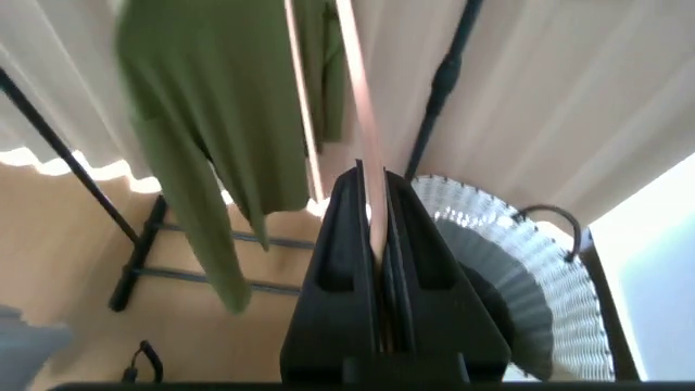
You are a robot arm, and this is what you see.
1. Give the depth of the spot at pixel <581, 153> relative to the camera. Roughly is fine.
41 inches from the camera.
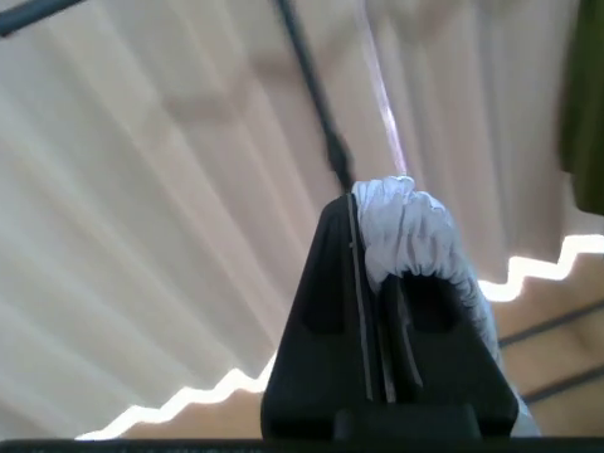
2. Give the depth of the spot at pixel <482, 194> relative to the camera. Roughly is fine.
40 inches from the camera.
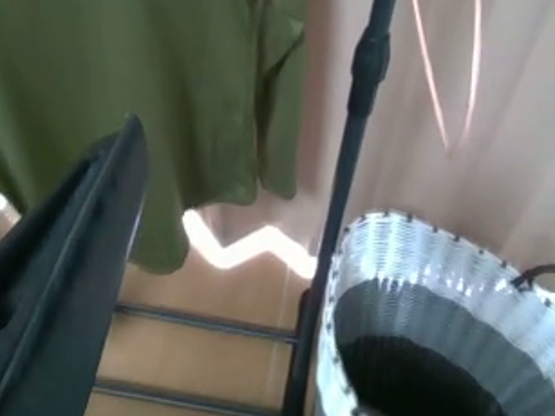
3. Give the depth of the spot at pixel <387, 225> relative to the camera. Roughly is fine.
36 inches from the camera.
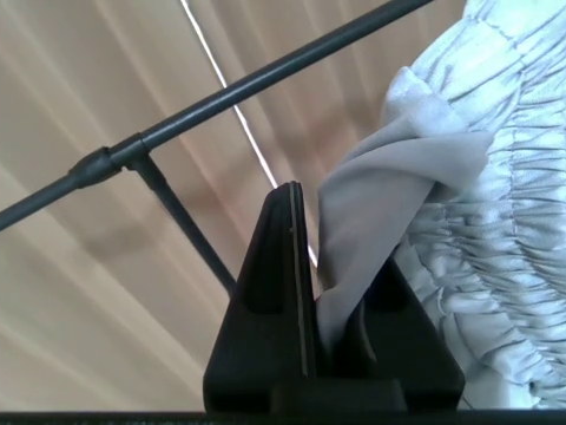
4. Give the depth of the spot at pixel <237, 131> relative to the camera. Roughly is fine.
29 inches from the camera.
